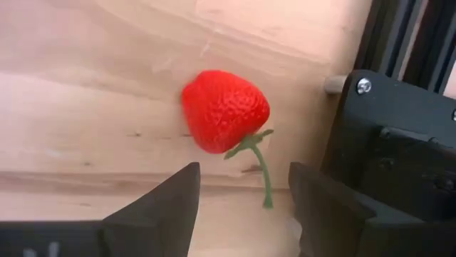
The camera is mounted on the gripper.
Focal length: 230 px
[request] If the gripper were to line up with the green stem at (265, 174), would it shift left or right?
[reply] right
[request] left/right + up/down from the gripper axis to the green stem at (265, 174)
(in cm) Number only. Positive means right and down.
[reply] [1.7, 3.1]
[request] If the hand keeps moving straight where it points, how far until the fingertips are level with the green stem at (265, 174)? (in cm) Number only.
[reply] 4.6
